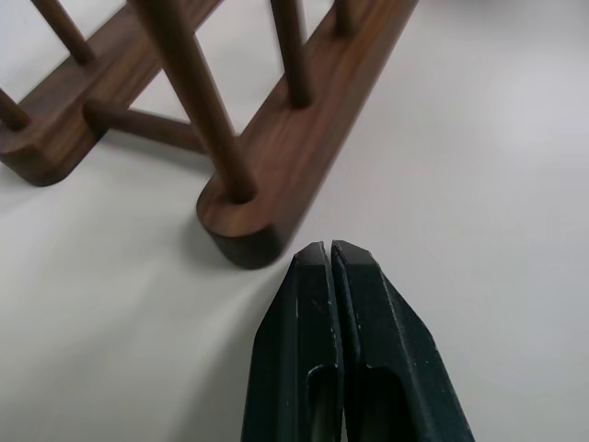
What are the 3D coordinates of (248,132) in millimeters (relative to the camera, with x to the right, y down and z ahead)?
(-15, -29, 117)

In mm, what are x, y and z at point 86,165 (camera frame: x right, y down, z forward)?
(-86, -23, 148)

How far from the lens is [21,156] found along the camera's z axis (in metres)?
0.133

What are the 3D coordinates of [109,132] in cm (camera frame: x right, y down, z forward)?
(-8.1, -3.9, 15.8)

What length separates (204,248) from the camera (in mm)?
114

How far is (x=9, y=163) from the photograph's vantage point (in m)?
0.135

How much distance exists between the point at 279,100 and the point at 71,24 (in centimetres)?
9.7

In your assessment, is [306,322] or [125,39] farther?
[125,39]

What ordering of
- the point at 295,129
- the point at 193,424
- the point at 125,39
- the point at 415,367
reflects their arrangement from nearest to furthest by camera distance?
the point at 415,367 < the point at 193,424 < the point at 295,129 < the point at 125,39

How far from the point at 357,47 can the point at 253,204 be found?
76mm

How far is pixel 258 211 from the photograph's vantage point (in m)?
0.100

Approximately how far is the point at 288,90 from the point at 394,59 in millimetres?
58

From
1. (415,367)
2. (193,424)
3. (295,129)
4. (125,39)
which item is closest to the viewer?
(415,367)

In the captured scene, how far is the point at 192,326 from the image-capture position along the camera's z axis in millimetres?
99

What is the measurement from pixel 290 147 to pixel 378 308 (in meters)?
0.061

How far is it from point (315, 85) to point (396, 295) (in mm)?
82

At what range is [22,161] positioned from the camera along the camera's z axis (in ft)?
0.440

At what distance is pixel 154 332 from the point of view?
99 millimetres

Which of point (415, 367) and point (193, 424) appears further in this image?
point (193, 424)

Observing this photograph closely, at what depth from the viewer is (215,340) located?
9.7cm

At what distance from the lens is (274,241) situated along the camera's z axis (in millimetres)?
103

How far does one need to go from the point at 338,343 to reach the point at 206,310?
5.2 cm

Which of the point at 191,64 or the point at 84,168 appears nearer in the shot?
the point at 191,64
